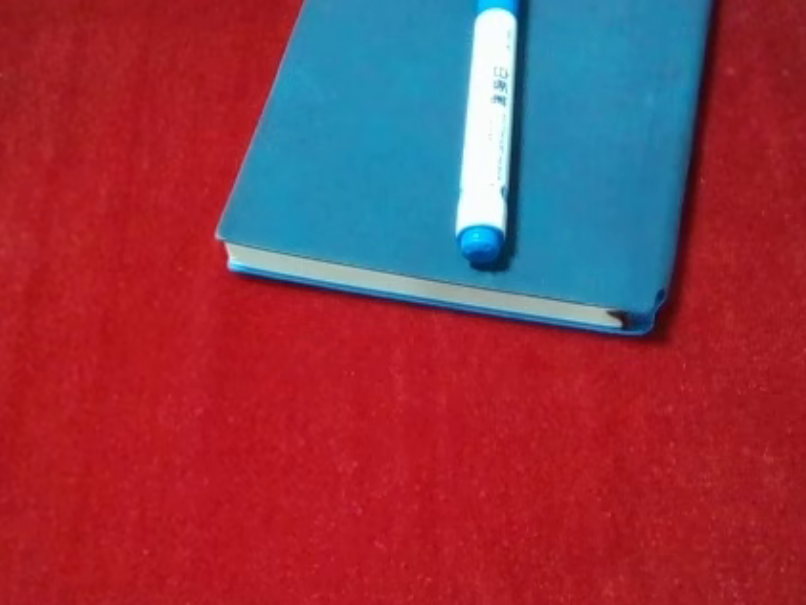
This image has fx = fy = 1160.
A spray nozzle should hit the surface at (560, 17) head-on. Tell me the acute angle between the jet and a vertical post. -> 3 deg.
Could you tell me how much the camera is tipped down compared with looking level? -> 56 deg.
